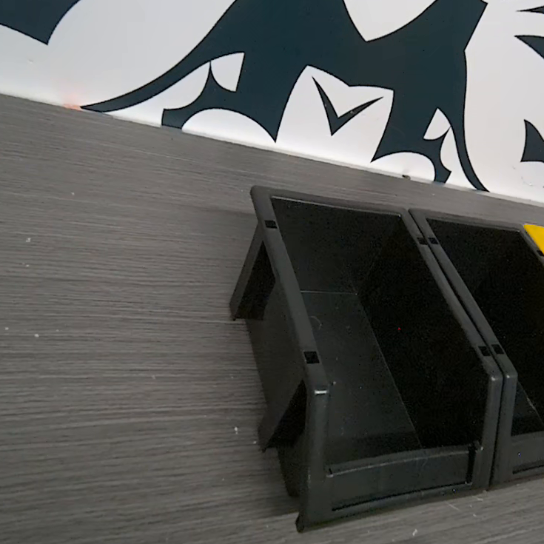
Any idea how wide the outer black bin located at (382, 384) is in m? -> 0.131
